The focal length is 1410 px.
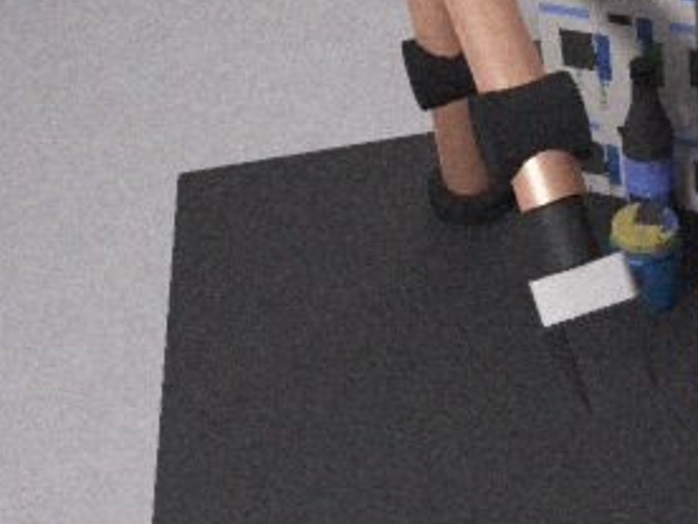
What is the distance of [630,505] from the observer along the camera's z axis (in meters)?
1.364

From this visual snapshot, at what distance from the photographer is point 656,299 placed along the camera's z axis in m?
1.533

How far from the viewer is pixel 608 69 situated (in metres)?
1.590

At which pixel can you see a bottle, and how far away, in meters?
[648,140], 1.553 meters

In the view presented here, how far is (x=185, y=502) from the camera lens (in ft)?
4.897

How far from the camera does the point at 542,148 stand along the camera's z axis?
1229mm

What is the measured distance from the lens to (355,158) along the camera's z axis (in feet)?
6.148

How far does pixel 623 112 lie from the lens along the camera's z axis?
1.621m
